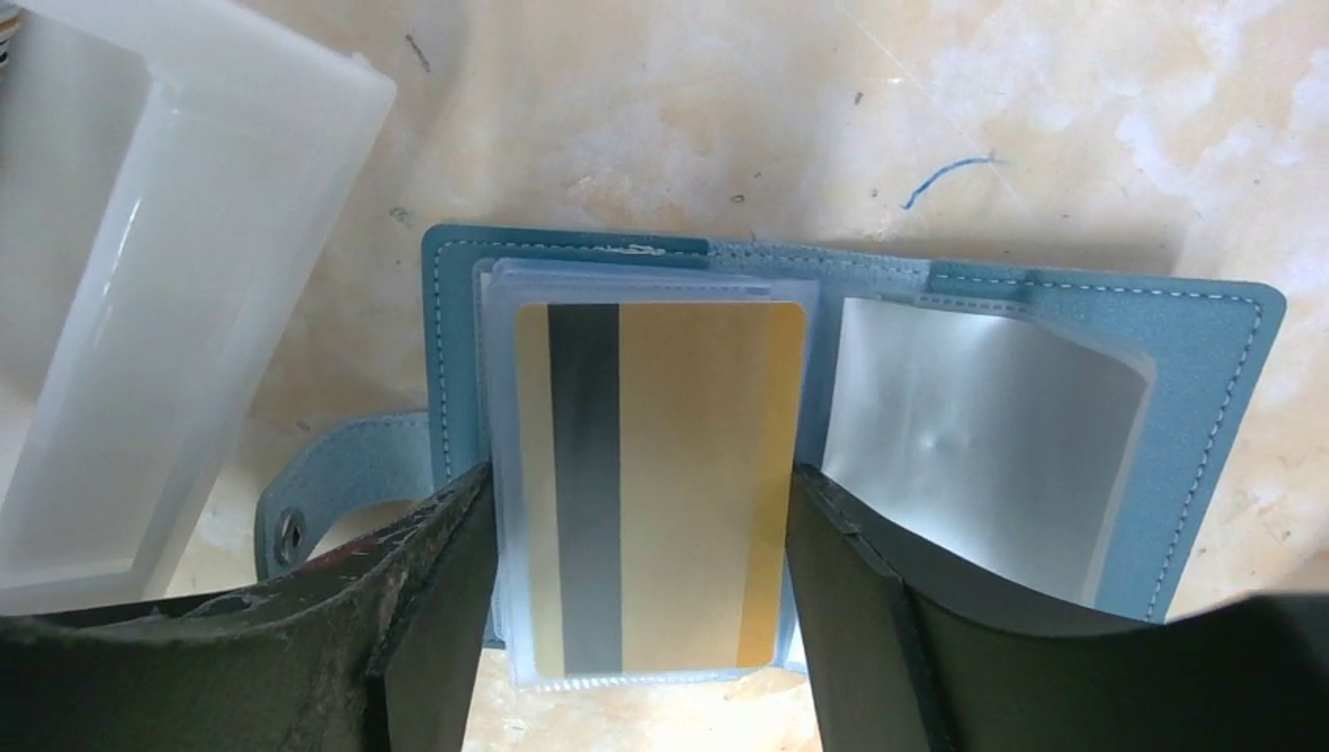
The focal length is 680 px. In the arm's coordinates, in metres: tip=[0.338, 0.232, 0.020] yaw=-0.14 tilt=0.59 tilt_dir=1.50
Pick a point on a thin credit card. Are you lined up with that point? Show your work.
Thin credit card: pixel (657, 383)
Going straight down, the gripper lands at: (647, 473)
Error right in the image ≈ 0.003 m
Error up in the image ≈ 0.025 m
Image right, in the arm's axes = (cos(yaw), sin(yaw)) = (cos(-0.14), sin(-0.14)) = (0.990, -0.140)
Image up, in the arm's axes = (-sin(yaw), cos(yaw)) = (0.140, 0.990)
Move = error right · image right + error up · image up = 0.003 · (0.990, -0.140) + 0.025 · (0.140, 0.990) = (0.006, 0.024) m
New position = tip + move = (0.338, 0.232) + (0.006, 0.024) = (0.344, 0.256) m
Distance to move = √(0.006² + 0.024²) = 0.025 m
Lined up (within 0.02 m)? 0.025 ≥ 0.02, so no
